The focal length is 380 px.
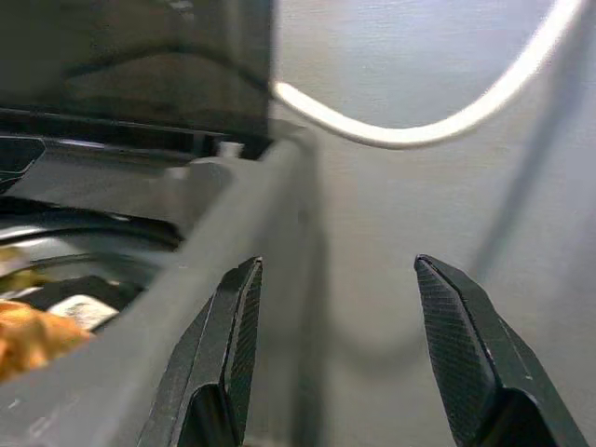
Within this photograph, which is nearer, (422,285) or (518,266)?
(422,285)

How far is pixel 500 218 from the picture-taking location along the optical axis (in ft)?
1.592

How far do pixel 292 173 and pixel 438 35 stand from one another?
24.4 cm

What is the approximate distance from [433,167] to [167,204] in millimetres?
321

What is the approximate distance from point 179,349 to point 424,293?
2.73 inches

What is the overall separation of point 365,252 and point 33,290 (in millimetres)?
403

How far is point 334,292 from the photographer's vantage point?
0.596 metres

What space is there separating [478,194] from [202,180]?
34.5 centimetres

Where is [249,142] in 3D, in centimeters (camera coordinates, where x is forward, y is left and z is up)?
(34.3, 4.5, 7.0)

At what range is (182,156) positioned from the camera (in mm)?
363

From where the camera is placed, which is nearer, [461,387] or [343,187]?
[461,387]

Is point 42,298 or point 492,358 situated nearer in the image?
point 492,358

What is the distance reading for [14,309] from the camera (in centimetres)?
30.0

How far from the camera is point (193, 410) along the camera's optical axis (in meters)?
0.066

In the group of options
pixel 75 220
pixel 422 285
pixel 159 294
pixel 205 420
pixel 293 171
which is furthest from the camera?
pixel 75 220

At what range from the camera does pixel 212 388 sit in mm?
68

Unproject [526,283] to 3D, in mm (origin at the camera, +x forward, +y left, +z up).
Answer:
(511, -310, -88)

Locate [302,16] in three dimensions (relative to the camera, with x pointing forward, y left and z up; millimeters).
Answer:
(437, -4, 236)

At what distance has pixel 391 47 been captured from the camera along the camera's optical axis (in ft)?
1.417

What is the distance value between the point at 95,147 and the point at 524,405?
1.407 feet

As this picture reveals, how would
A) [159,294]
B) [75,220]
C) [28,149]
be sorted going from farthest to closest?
1. [75,220]
2. [28,149]
3. [159,294]

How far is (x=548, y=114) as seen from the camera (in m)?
0.422

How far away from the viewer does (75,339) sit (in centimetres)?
32.6
